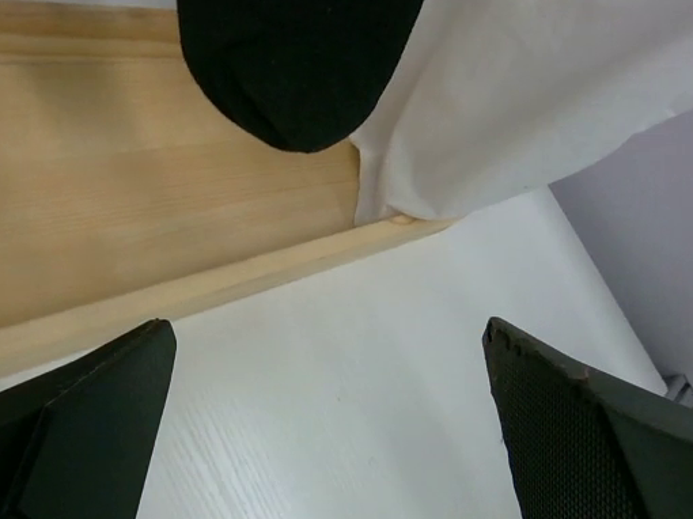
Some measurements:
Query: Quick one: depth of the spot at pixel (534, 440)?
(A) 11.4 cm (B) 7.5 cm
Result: (A)
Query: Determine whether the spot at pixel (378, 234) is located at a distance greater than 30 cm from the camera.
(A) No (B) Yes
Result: (B)
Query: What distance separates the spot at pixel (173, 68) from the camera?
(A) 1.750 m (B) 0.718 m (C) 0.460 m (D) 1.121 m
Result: (C)
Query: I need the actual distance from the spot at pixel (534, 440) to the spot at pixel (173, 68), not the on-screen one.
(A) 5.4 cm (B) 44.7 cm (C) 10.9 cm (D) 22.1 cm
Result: (B)
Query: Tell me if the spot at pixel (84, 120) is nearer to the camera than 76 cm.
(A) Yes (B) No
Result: (A)
